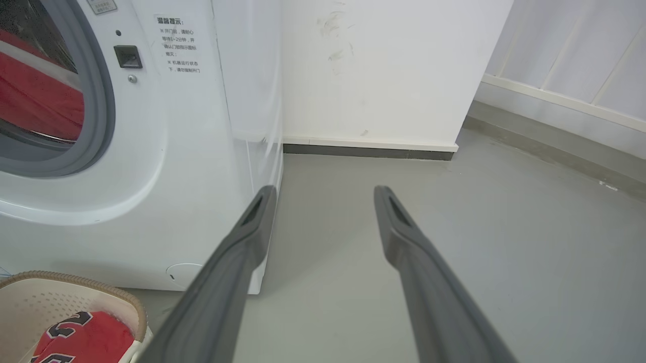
The z-distance from the camera to the white wall at (384, 75) is 82.9 cm.
As for point (514, 86) and point (583, 168), the farther away is point (514, 86).
Point (581, 133) is at a depth of 115.6 cm.
